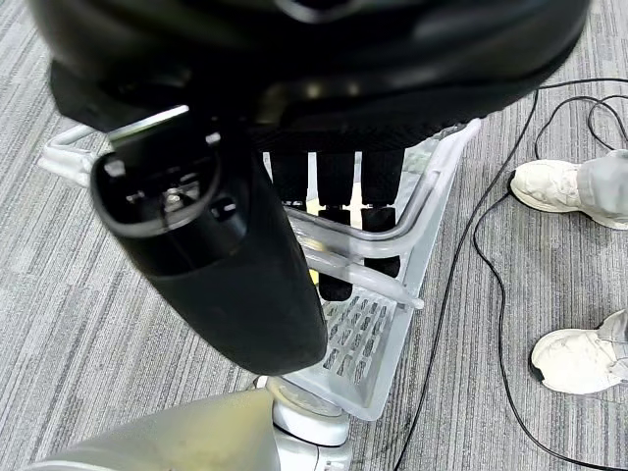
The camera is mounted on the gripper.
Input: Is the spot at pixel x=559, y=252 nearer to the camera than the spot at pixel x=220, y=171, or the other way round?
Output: the spot at pixel x=220, y=171
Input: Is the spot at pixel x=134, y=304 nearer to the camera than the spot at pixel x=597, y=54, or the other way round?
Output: the spot at pixel x=134, y=304
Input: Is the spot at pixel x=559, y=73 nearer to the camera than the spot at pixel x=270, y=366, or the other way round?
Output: the spot at pixel x=270, y=366
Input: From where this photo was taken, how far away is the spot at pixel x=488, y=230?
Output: 0.615 meters
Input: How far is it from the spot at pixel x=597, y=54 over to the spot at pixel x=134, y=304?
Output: 1.273 meters
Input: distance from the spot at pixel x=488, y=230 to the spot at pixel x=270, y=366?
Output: 0.656 meters
